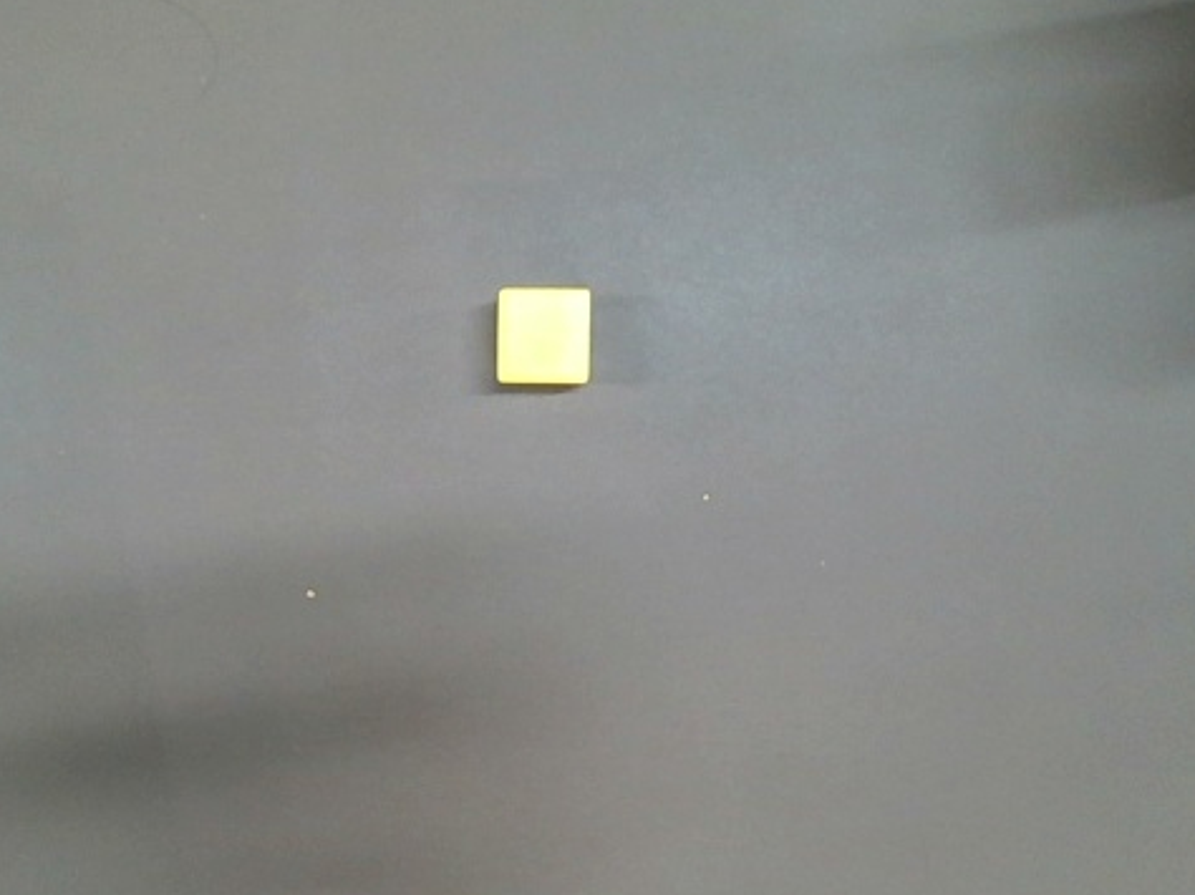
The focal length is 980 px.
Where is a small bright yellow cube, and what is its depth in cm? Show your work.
Location: (543, 323)
Edges: (543, 288), (543, 384)
Size in pixels = 384 - 288 = 96 px
Real size ≈ 5.1 cm
Distance = focal length · real size / size in pixels = 980 · 5.1 / 96 = 52.1 cm
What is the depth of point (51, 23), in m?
0.544
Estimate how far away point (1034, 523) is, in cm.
57.8
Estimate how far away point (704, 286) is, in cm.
56.0
